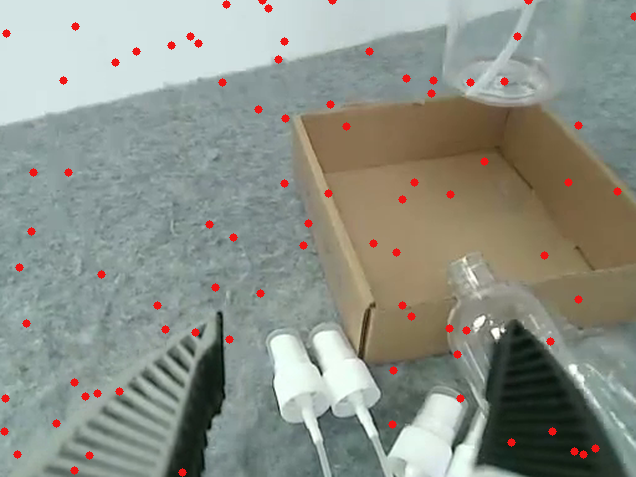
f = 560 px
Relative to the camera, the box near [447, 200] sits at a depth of 37.5 centimetres.
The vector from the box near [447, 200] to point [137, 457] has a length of 31.9 centimetres.
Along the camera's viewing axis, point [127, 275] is 32.5 centimetres out.
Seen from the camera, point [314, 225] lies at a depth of 33.5 centimetres.
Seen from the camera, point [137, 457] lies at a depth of 8.3 centimetres.
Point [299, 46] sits 50.8 centimetres from the camera.
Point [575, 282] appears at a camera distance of 27.2 centimetres.
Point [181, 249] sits 33.9 centimetres from the camera.
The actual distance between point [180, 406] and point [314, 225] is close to 24.5 centimetres.
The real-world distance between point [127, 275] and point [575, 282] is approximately 23.9 centimetres.
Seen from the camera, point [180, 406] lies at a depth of 9.4 centimetres.
